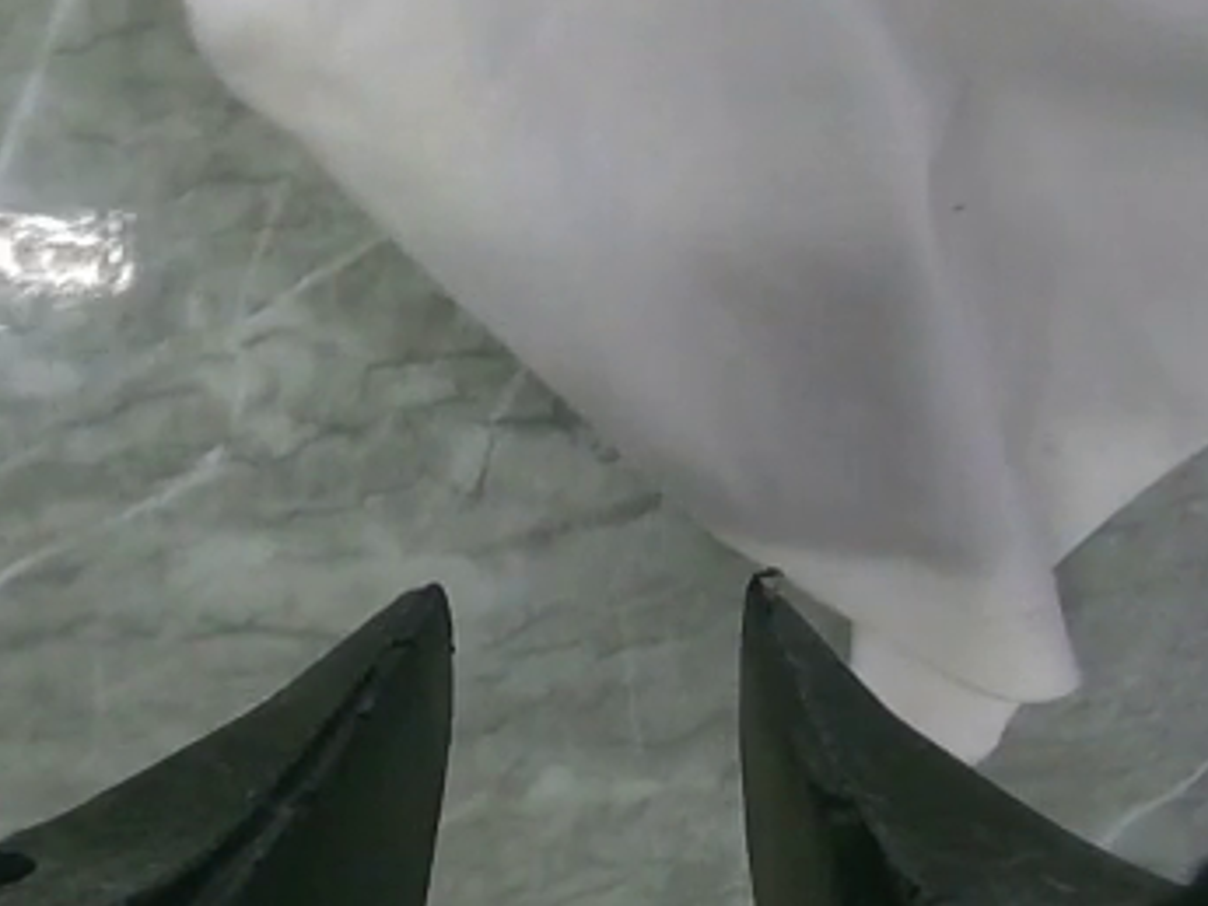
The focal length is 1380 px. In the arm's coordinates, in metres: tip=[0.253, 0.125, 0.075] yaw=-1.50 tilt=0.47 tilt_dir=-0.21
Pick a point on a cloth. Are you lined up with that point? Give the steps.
Cloth: pixel (919, 54)
Going straight down, the gripper lands at: (551, 408)
Offset right in the picture ≈ 0.052 m
Offset up in the picture ≈ 0.051 m
Picture right, in the arm's axes = (cos(yaw), sin(yaw)) = (cos(-1.50), sin(-1.50)) = (0.071, -0.997)
Picture up, in the arm's axes = (-sin(yaw), cos(yaw)) = (0.997, 0.071)
Move = offset right * picture right + offset up * picture up = 0.052 * (0.071, -0.997) + 0.051 * (0.997, 0.071) = (0.055, -0.048) m
Target = tip + move = (0.253, 0.125) + (0.055, -0.048) = (0.308, 0.077) m
Length of the move = sqrt(0.055^2 + (-0.048)^2) = 0.073 m
Lined up (within 0.02 m)? 0.073 >= 0.02, so no
